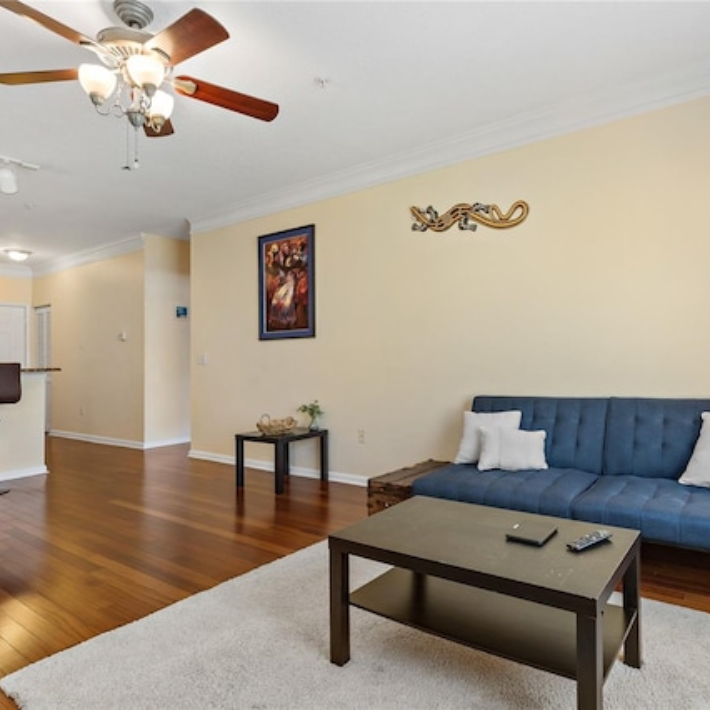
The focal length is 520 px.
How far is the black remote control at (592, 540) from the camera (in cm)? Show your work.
Edge pixels: (567, 550), (611, 533)
Real span across the view ~ 15.9 cm
Apparent span = sqrt((611 - 567)**2 + (550 - 533)**2) = 47 px
Depth = focal length * real span / apparent span = 520 * 15.9 / 47 = 175.9 cm
